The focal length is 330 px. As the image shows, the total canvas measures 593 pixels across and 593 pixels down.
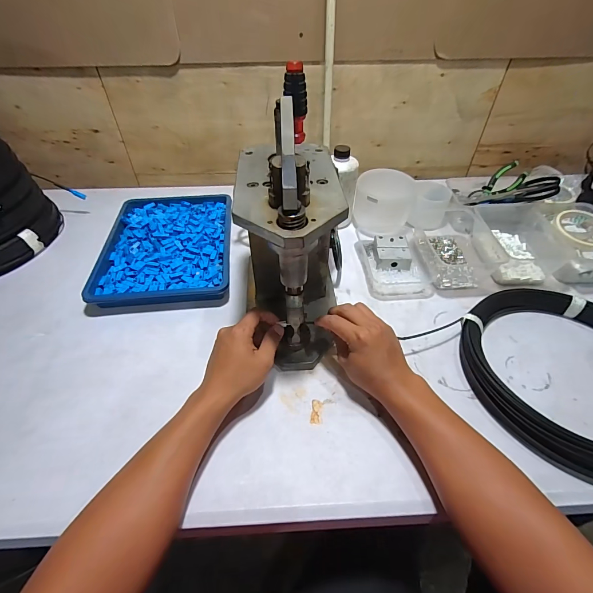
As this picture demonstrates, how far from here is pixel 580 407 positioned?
42.9 cm

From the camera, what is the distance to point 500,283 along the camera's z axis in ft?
1.955

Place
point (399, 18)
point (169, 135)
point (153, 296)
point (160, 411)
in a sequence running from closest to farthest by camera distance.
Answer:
point (160, 411) < point (153, 296) < point (399, 18) < point (169, 135)

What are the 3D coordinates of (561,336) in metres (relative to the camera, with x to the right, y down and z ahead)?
(0.416, 0.063, 0.511)

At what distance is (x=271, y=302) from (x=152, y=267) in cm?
24.4

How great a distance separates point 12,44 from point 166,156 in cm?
36.0

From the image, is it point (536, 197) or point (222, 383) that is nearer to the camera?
point (222, 383)

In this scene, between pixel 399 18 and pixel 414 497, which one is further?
pixel 399 18

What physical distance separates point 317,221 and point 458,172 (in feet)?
2.820

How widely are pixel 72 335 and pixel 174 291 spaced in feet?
0.564

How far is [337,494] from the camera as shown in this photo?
35.9 centimetres

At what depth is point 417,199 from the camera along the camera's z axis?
68.9 cm

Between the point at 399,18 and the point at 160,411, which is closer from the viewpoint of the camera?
the point at 160,411

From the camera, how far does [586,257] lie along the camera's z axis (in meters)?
0.573

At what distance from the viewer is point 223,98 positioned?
810 millimetres

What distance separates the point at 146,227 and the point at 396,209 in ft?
1.725

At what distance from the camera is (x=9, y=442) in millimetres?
403

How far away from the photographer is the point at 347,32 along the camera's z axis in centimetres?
73.5

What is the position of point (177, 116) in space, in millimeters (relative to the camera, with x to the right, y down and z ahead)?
(-304, -461, 832)

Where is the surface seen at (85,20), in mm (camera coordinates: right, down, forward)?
(-448, -587, 691)

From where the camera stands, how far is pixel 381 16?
2.371ft

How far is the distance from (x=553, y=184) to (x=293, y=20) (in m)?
0.637

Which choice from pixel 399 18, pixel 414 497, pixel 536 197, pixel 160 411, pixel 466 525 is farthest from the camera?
pixel 399 18
